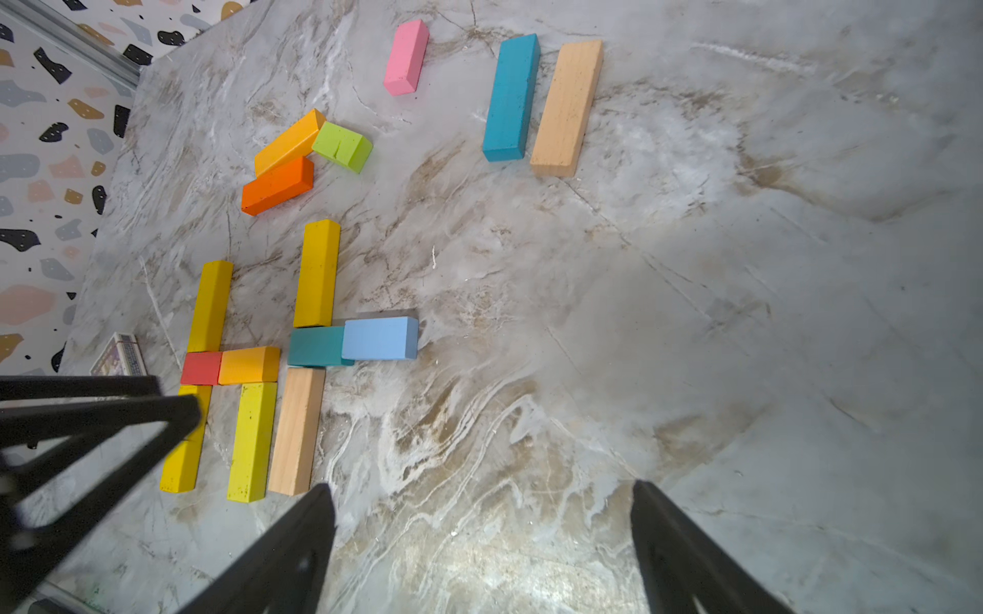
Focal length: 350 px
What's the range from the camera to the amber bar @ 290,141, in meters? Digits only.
0.355
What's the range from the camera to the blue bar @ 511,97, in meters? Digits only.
0.259
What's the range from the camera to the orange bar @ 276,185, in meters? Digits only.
0.350
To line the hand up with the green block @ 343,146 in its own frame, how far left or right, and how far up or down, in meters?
0.134 to the left / 0.068 up
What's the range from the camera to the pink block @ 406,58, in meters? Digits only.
0.312
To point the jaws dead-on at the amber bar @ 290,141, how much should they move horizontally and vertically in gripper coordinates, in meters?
0.203 to the left / 0.070 up
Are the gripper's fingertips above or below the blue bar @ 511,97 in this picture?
below
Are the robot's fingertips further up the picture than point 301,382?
no
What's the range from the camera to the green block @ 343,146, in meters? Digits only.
0.320
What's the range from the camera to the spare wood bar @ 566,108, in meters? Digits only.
0.239
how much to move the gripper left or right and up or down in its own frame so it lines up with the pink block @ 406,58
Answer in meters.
0.073 to the left / 0.135 up
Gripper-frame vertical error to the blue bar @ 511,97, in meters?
0.102 up
